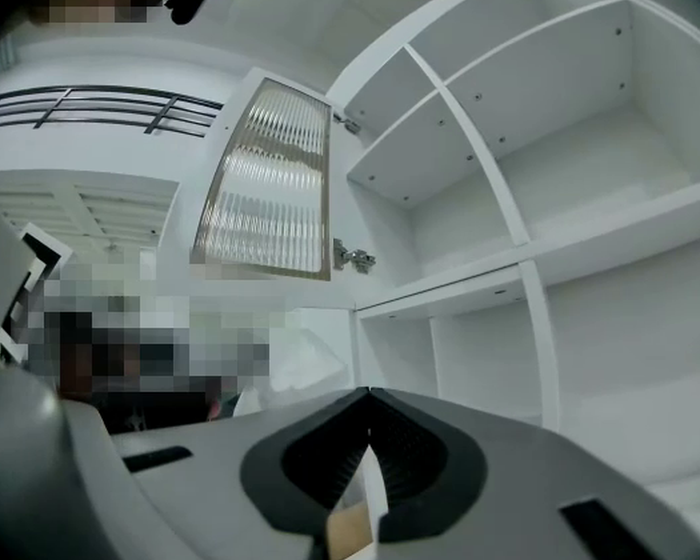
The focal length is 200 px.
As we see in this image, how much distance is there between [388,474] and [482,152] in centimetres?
31.3

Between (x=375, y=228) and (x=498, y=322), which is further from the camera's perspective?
(x=375, y=228)

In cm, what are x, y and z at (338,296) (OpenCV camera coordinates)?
(-2.1, 2.8, 34.2)

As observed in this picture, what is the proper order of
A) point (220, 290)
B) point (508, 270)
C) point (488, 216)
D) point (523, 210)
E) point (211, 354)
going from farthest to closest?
point (488, 216) → point (523, 210) → point (220, 290) → point (508, 270) → point (211, 354)

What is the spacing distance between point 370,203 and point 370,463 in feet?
1.80

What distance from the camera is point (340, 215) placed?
1.339 feet

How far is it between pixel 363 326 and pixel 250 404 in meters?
0.24

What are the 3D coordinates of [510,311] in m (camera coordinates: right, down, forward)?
(0.317, 0.058, 0.328)

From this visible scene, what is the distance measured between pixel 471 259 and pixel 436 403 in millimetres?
427

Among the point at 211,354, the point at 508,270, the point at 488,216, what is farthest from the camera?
the point at 488,216

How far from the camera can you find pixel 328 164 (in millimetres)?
434

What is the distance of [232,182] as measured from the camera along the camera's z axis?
11.73 inches

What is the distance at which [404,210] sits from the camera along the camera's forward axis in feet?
1.89

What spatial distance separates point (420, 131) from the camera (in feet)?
1.10

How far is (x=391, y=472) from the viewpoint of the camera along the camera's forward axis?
7.3 centimetres

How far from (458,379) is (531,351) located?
17.3 cm

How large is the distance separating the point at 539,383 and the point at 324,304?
42.3 centimetres

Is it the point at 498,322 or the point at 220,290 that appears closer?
the point at 220,290

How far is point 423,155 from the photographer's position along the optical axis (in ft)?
1.29

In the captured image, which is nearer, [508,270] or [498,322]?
[508,270]

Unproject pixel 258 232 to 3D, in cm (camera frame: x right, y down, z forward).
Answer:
(-14.2, -7.4, 29.9)

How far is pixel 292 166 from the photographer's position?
37.8 cm

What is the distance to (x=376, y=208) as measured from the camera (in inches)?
19.43
